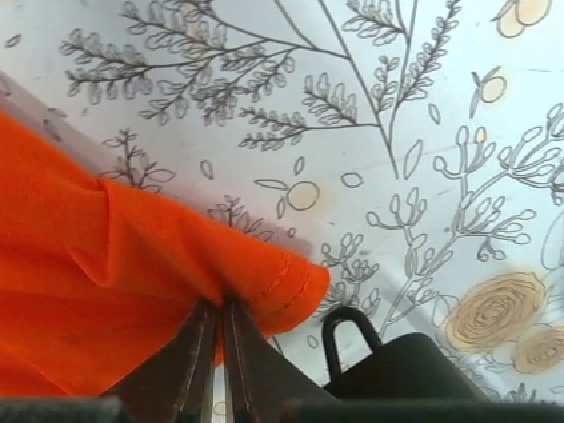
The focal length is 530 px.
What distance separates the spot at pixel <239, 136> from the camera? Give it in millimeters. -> 127
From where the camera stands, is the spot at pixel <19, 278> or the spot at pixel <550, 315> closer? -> spot at pixel <19, 278>
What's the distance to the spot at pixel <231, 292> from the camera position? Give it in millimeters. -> 141
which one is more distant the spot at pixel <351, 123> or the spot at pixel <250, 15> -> spot at pixel <351, 123>
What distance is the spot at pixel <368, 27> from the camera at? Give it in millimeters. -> 122
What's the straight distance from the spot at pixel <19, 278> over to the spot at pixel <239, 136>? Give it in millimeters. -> 63
